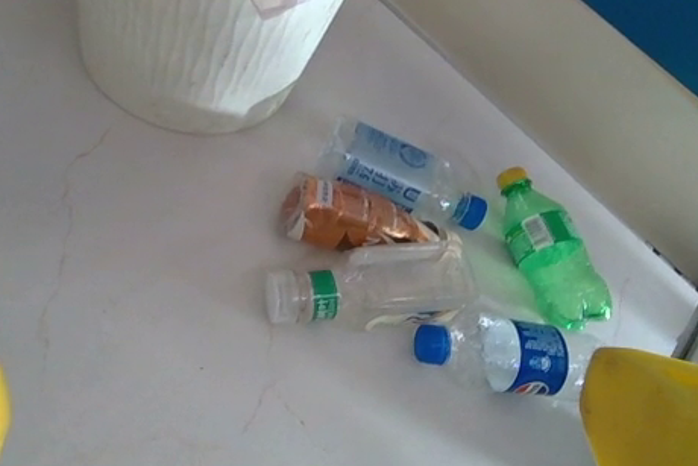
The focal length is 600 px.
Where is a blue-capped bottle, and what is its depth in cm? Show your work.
Location: (422, 182)
Edges: (327, 146), (486, 204)
Span in the image = sqrt((486 - 327)^2 + (204 - 146)^2) = 169 px
Real span: about 15.8 cm
Distance = focal length * real span / span in the image = 600 * 15.8 / 169 = 56.1 cm
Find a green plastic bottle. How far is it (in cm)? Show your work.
Location: (547, 248)
Edges: (504, 171), (585, 320)
Span in the image = sqrt((585 - 504)^2 + (320 - 171)^2) = 170 px
Real span: about 15.9 cm
Distance = focal length * real span / span in the image = 600 * 15.9 / 170 = 56.1 cm
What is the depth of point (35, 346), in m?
0.404
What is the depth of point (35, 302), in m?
0.422
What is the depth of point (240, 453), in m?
0.404
